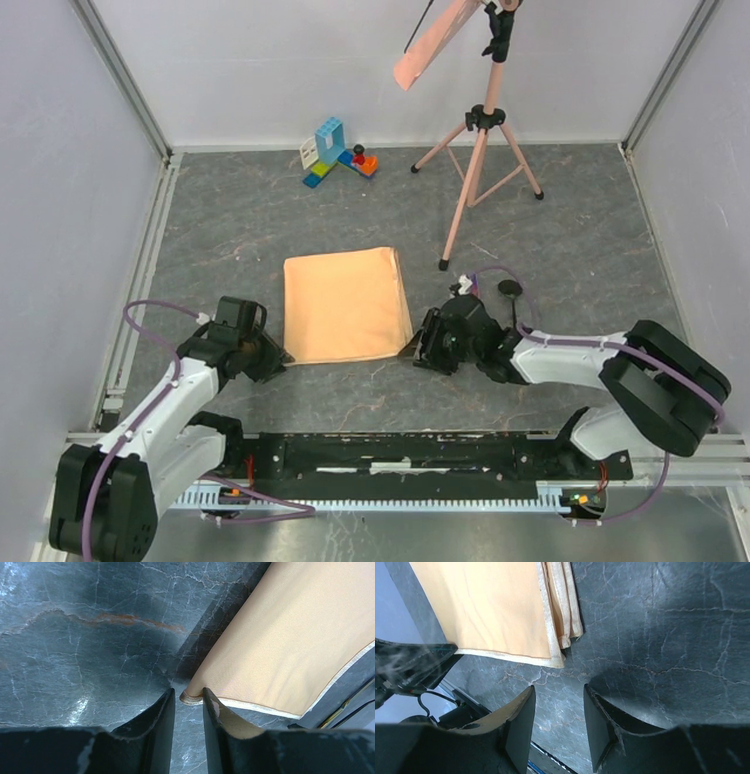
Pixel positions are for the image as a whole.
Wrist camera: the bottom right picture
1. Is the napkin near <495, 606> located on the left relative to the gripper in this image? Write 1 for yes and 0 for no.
1
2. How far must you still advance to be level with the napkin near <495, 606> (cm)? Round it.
9
